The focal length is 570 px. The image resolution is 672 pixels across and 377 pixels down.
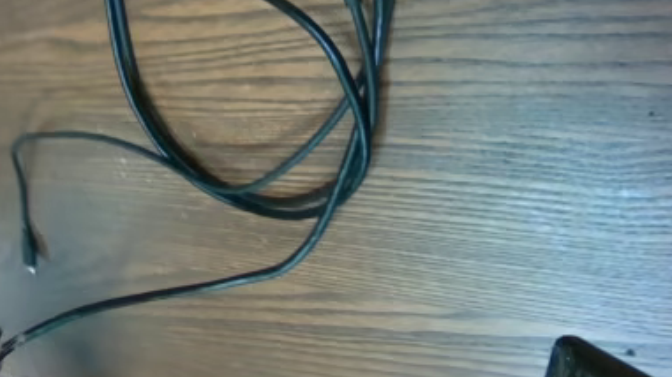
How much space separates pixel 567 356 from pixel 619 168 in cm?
13.8

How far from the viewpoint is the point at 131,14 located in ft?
0.871

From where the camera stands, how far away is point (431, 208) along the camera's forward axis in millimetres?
257

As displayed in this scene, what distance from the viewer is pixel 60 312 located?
1.562ft

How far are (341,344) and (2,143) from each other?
26.6 cm

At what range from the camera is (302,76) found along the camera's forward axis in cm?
24.6

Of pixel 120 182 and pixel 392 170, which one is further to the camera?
pixel 120 182

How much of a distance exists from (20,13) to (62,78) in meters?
0.042

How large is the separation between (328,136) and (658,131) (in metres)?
0.125

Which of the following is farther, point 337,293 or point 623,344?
point 337,293

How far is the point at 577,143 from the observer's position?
0.215 meters

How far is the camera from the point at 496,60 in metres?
0.209

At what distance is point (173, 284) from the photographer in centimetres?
37.6

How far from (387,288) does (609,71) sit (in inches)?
5.81

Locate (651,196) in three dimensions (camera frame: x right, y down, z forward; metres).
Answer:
(0.111, 0.002, 0.215)

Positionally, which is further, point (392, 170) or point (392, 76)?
point (392, 170)

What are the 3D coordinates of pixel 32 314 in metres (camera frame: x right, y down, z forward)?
(-0.279, 0.116, 0.505)

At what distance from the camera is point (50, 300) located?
1.549 ft

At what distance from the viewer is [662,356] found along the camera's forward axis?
0.250 metres

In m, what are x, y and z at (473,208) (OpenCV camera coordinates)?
(0.057, 0.008, 0.248)

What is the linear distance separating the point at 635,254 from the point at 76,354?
0.464m

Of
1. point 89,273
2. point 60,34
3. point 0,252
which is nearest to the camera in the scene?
point 60,34

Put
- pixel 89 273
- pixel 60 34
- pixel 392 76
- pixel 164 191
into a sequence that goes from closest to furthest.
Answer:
pixel 392 76, pixel 60 34, pixel 164 191, pixel 89 273
